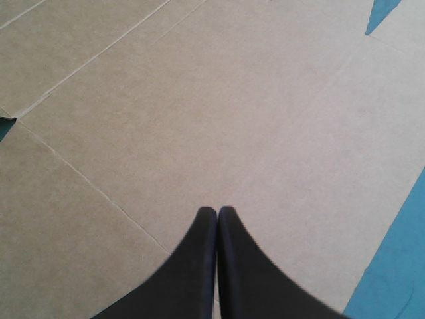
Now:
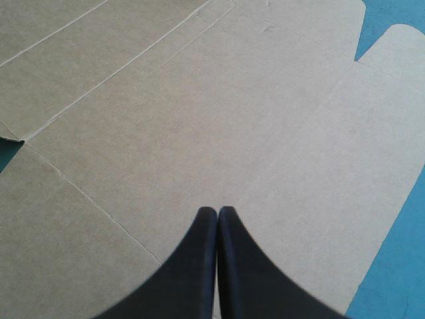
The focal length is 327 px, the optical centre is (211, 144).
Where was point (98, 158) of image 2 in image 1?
[95, 137]
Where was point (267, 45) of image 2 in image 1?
[273, 16]
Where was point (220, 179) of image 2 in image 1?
[223, 160]
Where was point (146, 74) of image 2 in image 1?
[144, 47]
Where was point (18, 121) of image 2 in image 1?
[9, 96]
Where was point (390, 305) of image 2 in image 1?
[395, 290]
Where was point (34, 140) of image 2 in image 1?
[26, 117]
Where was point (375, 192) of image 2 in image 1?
[383, 174]
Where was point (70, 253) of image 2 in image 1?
[68, 236]
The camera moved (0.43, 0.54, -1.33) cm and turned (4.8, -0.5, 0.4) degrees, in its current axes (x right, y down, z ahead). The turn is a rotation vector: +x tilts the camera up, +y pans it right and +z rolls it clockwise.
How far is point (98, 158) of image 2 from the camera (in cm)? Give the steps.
Same point in image 1: (95, 137)
Lens distortion: small
Corrected for the turn = (95, 137) rotated by (-4.8, 0.5, -0.4) degrees = (98, 165)
Shift in y = 165 - 158 = 7 px, too small to triangulate
Estimated depth ≈ 27.7 cm
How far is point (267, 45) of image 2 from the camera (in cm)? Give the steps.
Same point in image 1: (273, 16)
Lens distortion: small
Corrected for the turn = (273, 16) rotated by (-4.8, 0.5, -0.4) degrees = (273, 46)
Shift in x = 273 - 267 = 6 px, too small to triangulate
Estimated depth ≈ 36.0 cm
